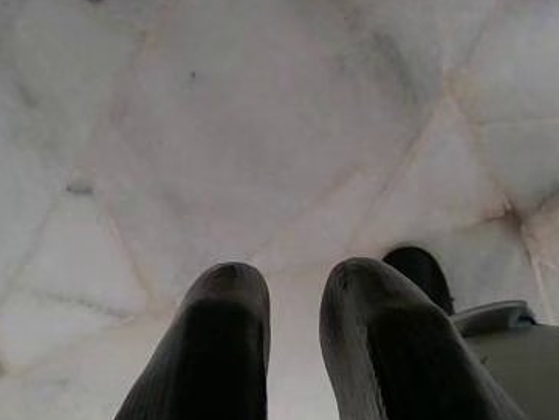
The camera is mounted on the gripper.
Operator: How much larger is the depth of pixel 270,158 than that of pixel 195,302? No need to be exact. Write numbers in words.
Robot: sixty centimetres
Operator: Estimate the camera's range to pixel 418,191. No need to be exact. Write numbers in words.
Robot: sixty-six centimetres
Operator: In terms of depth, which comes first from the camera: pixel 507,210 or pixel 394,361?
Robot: pixel 394,361
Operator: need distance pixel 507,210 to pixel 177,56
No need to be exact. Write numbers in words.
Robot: thirty-nine centimetres
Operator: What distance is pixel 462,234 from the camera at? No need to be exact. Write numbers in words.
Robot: sixty-five centimetres
